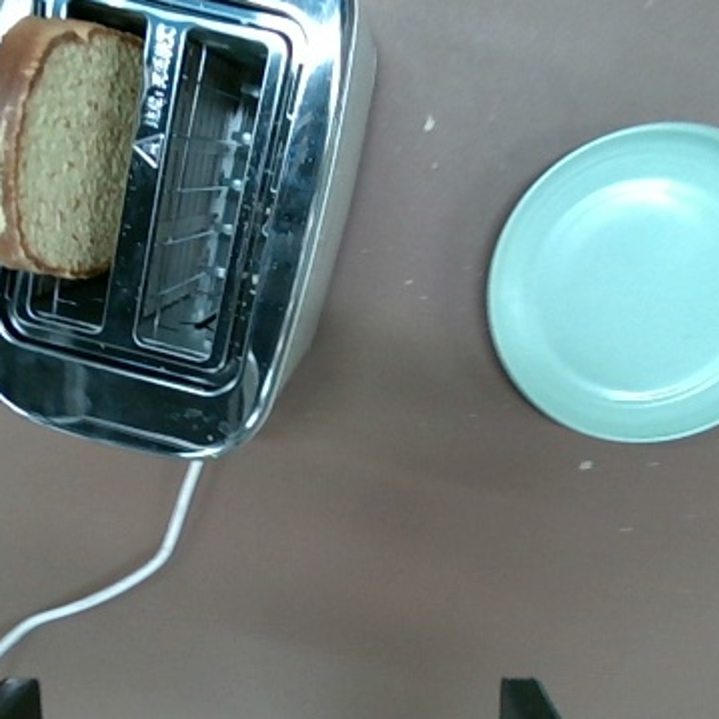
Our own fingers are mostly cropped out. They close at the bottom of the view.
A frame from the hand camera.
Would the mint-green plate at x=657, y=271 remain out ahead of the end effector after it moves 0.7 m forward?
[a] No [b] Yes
a
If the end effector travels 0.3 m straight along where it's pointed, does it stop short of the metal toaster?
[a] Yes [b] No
b
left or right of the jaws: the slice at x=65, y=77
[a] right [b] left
b
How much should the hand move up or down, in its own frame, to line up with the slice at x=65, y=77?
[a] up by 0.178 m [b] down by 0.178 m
a
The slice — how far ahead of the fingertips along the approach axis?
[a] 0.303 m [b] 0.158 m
b
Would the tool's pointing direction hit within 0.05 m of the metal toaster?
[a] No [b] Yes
a
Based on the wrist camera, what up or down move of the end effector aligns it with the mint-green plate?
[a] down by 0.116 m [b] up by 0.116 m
b
